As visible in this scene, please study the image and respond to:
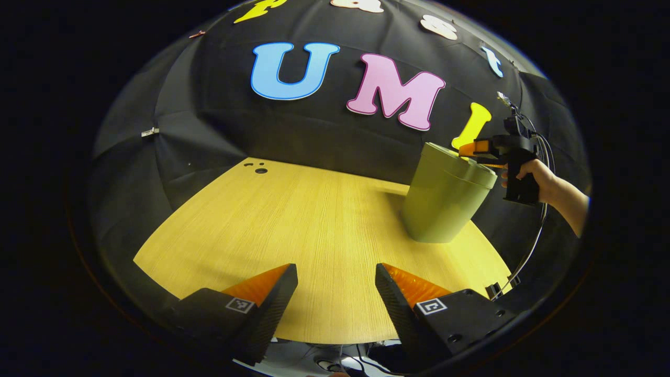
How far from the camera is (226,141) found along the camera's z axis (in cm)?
62.4

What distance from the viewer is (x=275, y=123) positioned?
0.607 metres

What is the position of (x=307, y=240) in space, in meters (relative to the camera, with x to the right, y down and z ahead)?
(-0.067, 0.127, 0.384)

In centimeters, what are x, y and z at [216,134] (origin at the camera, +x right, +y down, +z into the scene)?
(-54.4, -30.4, 58.0)

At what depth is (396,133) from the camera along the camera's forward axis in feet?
1.994

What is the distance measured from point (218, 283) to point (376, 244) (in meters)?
0.384

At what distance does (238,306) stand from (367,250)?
1.182 ft

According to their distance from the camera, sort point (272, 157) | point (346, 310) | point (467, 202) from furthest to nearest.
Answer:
point (272, 157) > point (467, 202) > point (346, 310)

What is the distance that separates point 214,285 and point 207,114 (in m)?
0.760

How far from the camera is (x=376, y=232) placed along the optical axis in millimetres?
459

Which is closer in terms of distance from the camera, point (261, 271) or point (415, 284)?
point (415, 284)

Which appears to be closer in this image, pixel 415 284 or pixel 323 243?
pixel 415 284

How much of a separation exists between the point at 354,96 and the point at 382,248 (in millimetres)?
591

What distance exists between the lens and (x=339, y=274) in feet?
1.017

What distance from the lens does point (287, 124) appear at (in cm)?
61.3

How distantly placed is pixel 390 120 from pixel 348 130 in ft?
0.576

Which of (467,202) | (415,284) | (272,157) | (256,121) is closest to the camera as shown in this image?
(415,284)

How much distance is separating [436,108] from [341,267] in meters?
0.720

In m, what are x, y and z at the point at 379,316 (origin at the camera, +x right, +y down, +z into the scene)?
(0.082, 0.260, 0.223)

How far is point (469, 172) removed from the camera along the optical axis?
10.98 inches

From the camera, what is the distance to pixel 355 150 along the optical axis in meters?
0.685

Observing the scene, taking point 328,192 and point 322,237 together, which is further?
point 328,192

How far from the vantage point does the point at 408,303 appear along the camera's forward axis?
7.8cm
